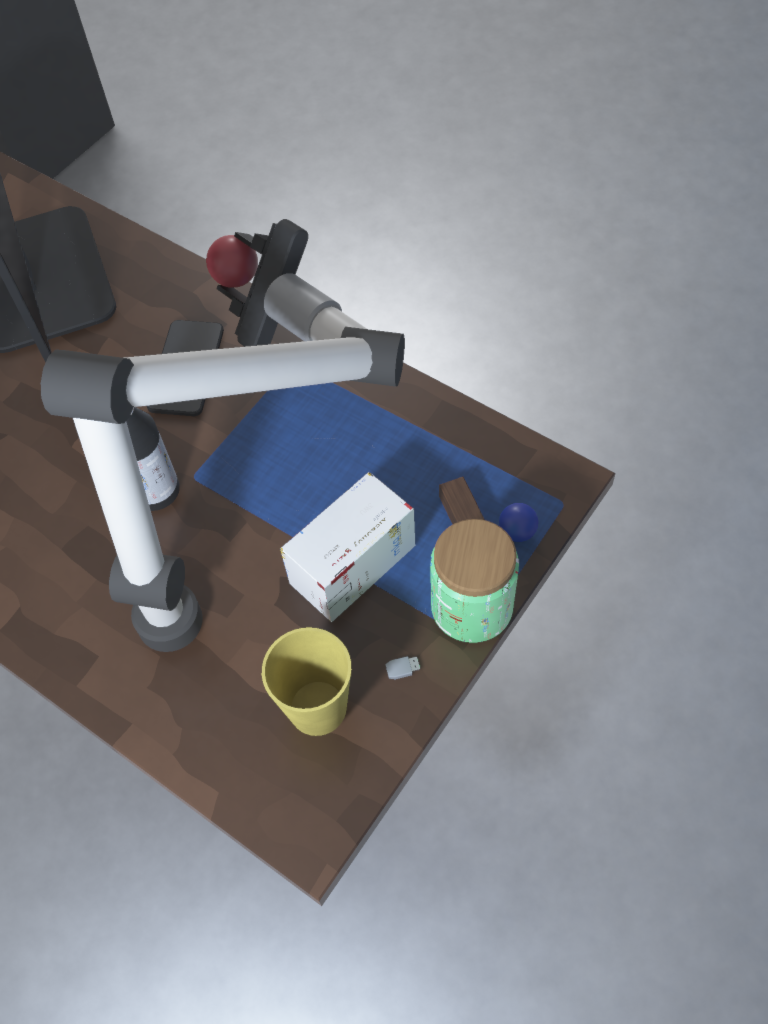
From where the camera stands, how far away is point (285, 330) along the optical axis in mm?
1327

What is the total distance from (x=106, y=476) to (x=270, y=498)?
325 millimetres

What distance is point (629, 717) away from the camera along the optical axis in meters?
1.71

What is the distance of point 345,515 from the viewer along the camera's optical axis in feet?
3.57

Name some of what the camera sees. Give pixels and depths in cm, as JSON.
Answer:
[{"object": "cup", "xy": [309, 679], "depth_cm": 107.5}, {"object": "box", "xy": [349, 546], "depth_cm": 107.0}]

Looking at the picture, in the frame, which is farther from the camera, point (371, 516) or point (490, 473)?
point (490, 473)

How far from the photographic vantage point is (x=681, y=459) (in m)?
1.95

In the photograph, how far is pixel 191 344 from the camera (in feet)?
4.30

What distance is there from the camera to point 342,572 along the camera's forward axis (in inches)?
41.59

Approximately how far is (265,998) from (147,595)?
2.647 ft

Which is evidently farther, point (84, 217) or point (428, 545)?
point (84, 217)

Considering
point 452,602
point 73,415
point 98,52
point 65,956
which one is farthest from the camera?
point 98,52

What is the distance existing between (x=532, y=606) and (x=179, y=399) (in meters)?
1.05

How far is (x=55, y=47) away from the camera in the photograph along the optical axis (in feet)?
7.34

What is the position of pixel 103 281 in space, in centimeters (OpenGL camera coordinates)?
(-36.7, 30.1, -137.1)

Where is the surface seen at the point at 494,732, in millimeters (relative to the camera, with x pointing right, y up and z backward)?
(180, -359, -1706)

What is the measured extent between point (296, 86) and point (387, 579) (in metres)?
1.80

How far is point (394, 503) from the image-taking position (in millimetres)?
1094
